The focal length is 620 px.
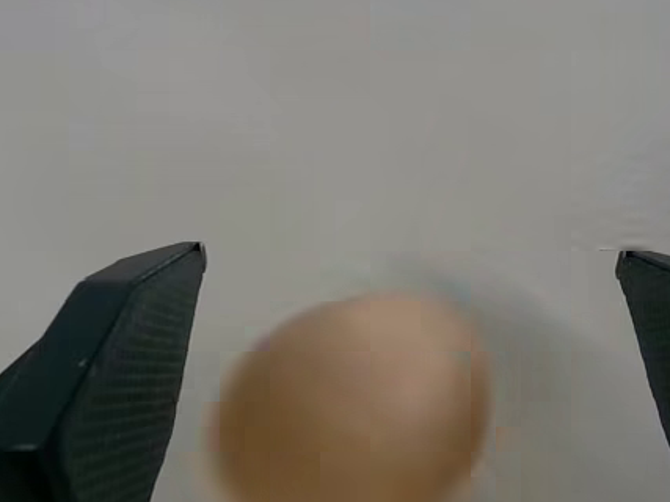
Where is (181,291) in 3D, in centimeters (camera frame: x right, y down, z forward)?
(-2.2, 0.6, 9.2)

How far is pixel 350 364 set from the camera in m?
0.115

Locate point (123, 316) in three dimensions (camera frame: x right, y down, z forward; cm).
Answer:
(-2.4, 0.7, 7.2)

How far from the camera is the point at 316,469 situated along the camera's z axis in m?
0.105

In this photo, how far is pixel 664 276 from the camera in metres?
0.087

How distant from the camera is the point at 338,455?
10.6cm

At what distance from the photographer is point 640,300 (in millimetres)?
94

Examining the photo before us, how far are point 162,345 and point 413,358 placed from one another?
0.167 feet

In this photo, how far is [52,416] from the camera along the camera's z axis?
61 millimetres

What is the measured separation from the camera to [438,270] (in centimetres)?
14.6

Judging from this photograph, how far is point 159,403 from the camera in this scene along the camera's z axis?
0.081m

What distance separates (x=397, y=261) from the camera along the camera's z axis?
15.0cm

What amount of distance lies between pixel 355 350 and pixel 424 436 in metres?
0.020

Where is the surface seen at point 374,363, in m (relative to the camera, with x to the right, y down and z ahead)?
(0.007, 0.021, 0.115)

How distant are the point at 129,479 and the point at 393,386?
0.052 meters
